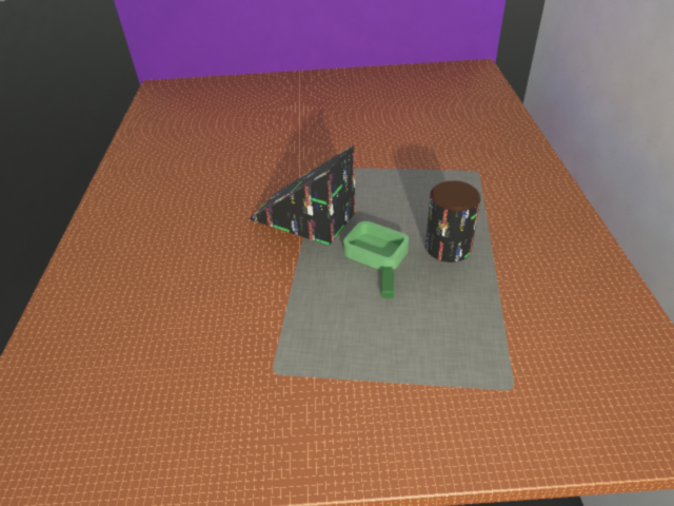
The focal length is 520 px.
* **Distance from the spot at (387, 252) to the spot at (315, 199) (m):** 0.144
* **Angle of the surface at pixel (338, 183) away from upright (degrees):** 0
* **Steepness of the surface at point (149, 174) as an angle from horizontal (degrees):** 0
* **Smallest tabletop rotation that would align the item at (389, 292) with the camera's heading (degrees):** 6
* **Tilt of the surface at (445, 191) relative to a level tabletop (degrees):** 0
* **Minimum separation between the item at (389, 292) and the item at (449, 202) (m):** 0.071
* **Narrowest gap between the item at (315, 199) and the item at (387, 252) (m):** 0.029
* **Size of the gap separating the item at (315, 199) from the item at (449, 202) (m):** 0.141
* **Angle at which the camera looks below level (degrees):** 42
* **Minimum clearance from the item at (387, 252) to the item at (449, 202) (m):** 0.028
